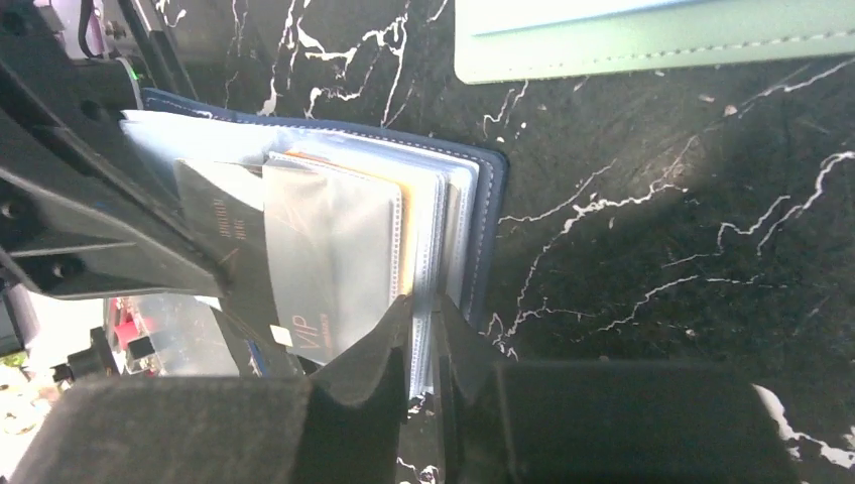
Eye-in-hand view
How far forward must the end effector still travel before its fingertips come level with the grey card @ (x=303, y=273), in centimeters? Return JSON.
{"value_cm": 0.9}
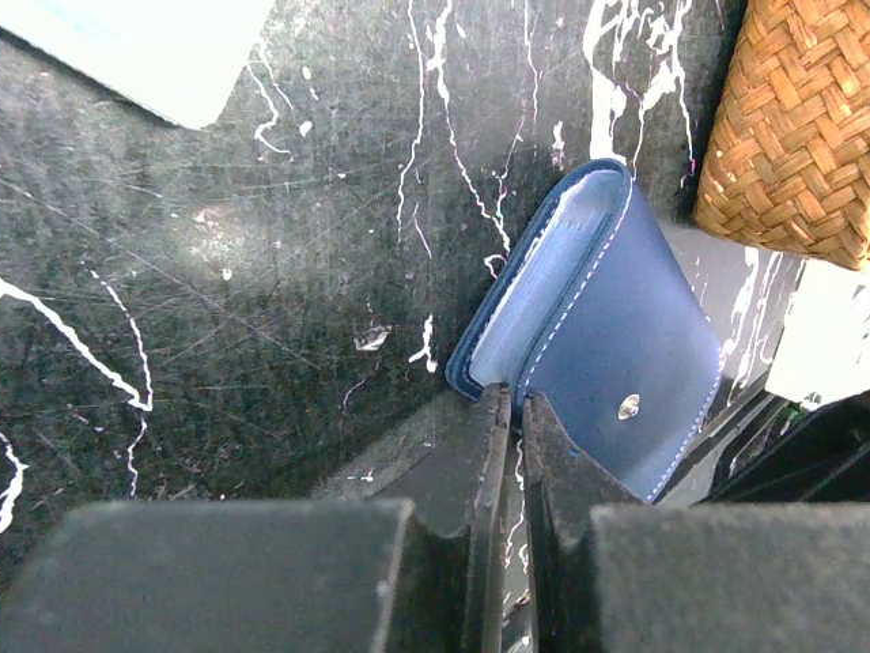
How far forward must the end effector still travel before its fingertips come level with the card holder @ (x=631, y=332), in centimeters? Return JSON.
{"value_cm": 2.2}
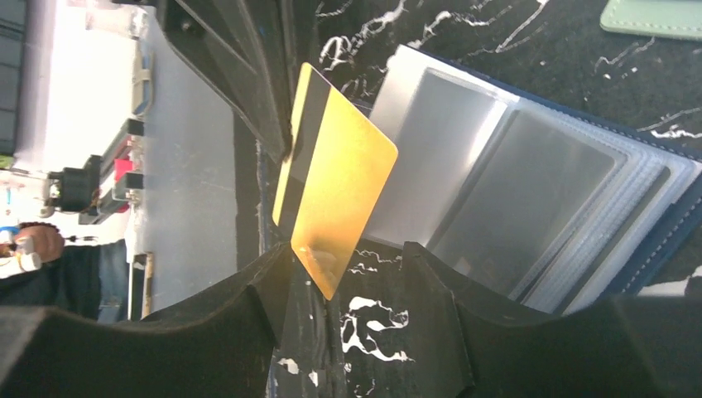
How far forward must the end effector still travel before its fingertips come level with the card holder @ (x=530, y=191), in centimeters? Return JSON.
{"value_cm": 1.5}
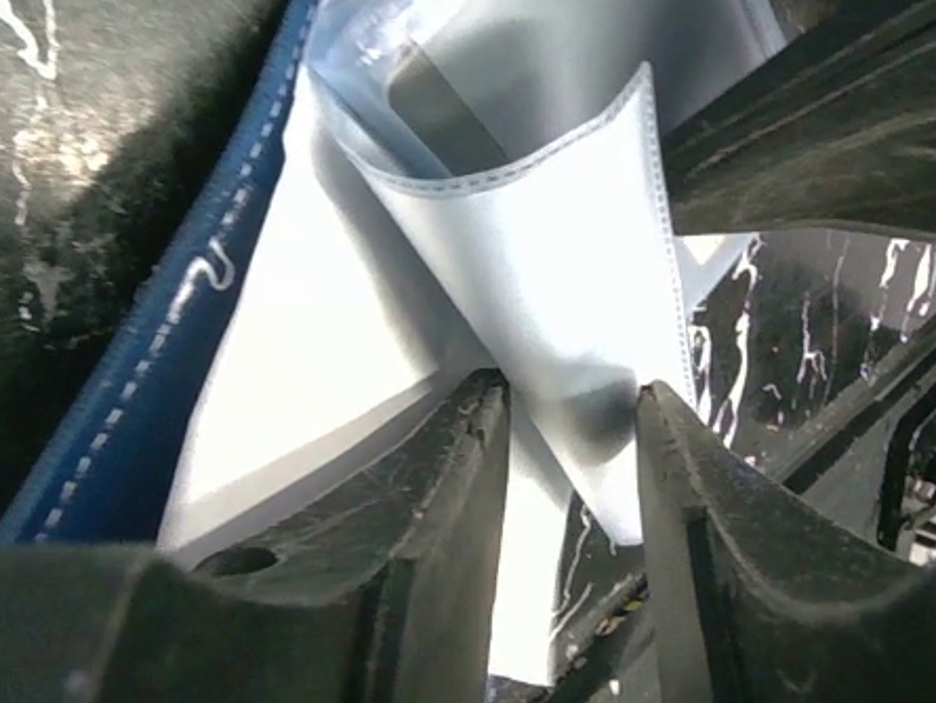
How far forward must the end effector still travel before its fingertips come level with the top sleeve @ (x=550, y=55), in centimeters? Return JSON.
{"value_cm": 2.1}
